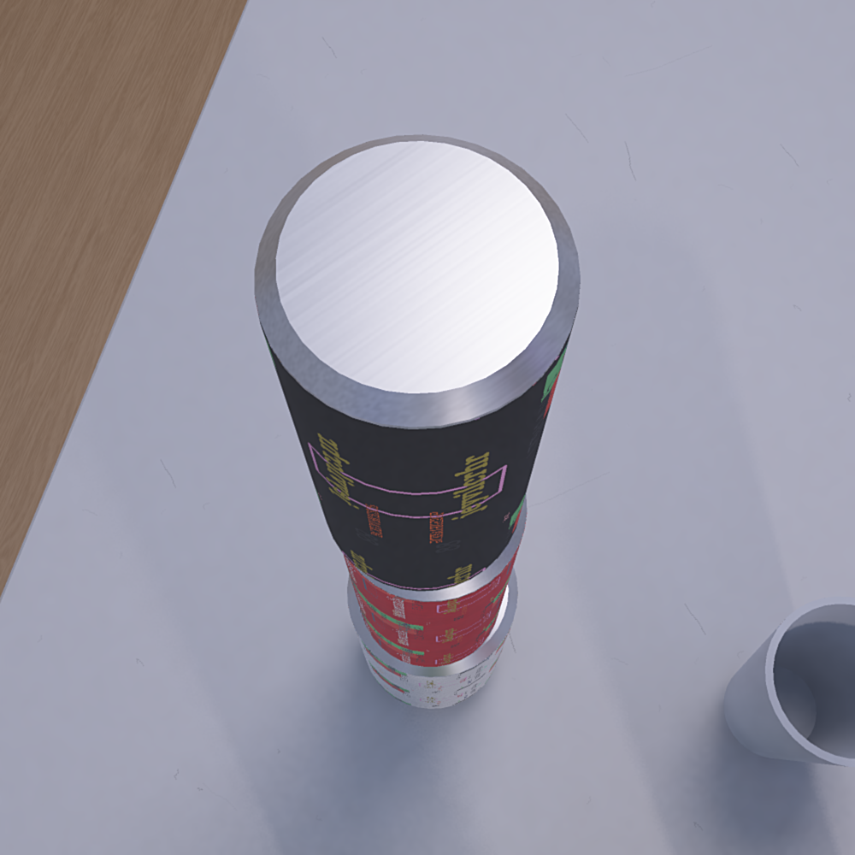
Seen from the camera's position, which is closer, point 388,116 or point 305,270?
point 305,270

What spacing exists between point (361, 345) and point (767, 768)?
427 millimetres

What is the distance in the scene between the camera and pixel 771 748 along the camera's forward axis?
0.482 m

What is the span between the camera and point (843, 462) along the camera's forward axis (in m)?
0.578

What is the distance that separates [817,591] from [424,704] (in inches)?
7.96

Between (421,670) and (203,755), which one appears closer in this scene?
(421,670)

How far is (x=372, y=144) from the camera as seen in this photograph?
0.622ft

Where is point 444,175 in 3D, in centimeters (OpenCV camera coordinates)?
(0.3, -4.1, 18.5)

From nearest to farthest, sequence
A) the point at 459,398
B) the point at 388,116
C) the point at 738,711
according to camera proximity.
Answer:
the point at 459,398, the point at 738,711, the point at 388,116

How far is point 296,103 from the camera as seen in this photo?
65.2 centimetres

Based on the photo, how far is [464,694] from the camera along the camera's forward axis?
20.00 inches

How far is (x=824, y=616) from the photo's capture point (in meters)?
0.464

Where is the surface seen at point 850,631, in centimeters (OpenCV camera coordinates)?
(17.6, 8.5, 47.1)

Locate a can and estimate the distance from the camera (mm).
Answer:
(418, 346), 175 mm

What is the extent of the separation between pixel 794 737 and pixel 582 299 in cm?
26.5

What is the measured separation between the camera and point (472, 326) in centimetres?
17.6

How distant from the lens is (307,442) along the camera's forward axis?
0.213m

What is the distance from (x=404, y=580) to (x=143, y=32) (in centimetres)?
149.0
